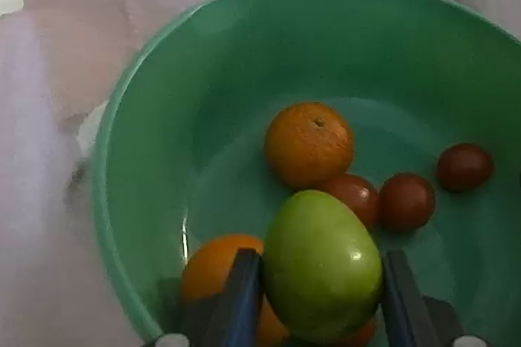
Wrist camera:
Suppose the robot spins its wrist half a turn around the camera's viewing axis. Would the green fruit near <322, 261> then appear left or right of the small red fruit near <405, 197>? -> Right
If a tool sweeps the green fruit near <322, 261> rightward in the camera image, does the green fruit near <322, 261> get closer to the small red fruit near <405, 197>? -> Yes
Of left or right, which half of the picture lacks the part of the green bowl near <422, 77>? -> Left
